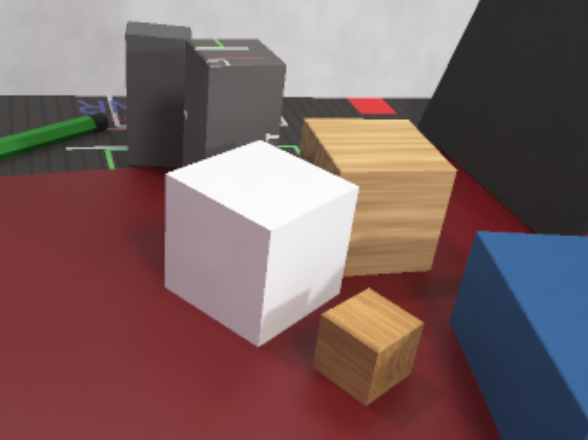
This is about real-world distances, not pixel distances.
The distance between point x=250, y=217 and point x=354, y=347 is 2 inches.
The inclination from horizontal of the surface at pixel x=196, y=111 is 90°.
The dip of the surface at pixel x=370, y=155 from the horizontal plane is 0°.
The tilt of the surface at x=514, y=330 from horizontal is 90°.
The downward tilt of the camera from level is 30°.
